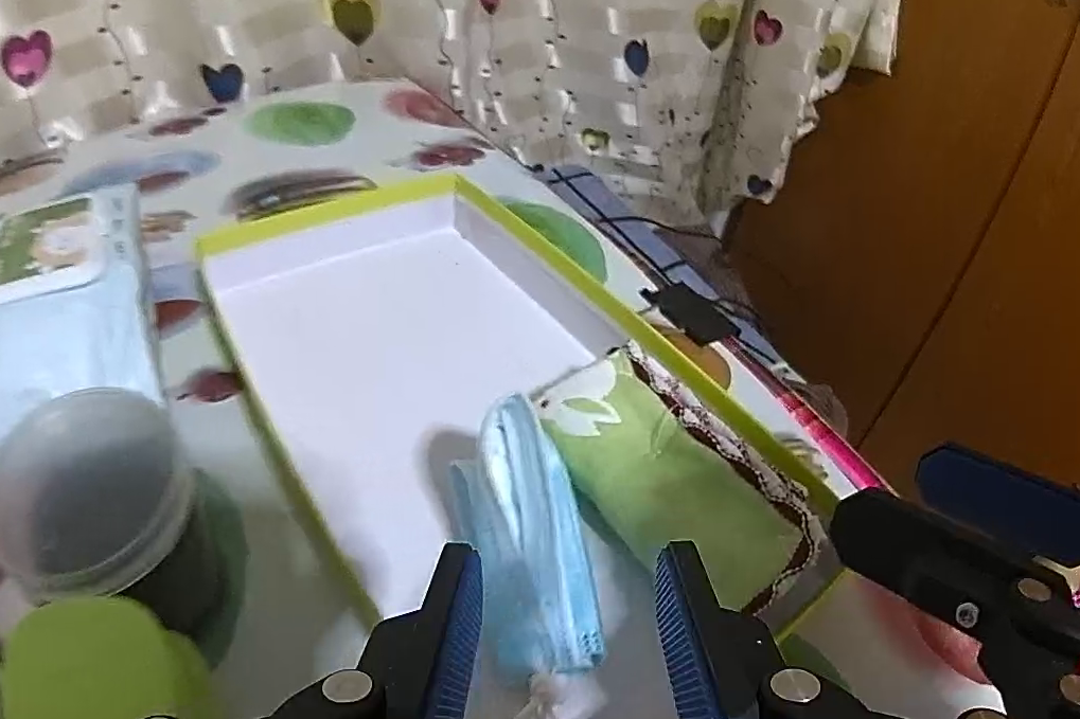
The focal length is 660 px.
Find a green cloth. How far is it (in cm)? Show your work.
Pixel: (657, 484)
Edge pixels: (612, 531), (703, 442)
Size in the image = sqrt((703 - 612)^2 + (531 - 442)^2) = 127 px
Actual size ≈ 4.3 cm
Depth = focal length * actual size / size in the image = 660 * 4.3 / 127 = 22.3 cm
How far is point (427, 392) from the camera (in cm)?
26.9
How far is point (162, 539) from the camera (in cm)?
14.2
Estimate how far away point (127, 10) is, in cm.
39.7
